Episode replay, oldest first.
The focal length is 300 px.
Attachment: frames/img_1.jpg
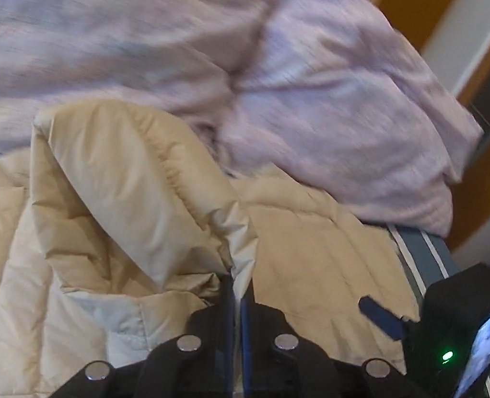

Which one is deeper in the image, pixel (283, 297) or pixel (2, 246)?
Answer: pixel (283, 297)
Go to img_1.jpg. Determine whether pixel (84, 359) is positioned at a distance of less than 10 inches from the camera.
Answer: Yes.
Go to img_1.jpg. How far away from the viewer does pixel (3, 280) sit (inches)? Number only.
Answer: 7.3
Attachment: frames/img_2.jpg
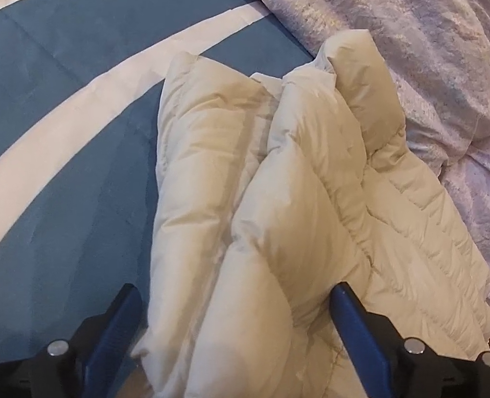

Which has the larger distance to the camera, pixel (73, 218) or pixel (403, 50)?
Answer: pixel (403, 50)
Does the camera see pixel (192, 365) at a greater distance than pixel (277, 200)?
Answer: No.
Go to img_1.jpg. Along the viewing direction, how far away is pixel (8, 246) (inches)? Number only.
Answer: 8.2
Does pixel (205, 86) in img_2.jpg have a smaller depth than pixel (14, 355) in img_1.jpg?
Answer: Yes.
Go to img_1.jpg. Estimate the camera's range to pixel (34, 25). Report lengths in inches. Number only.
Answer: 8.8
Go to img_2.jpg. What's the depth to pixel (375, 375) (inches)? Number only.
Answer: 2.6
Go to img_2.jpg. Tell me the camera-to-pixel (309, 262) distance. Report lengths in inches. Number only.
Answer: 4.0
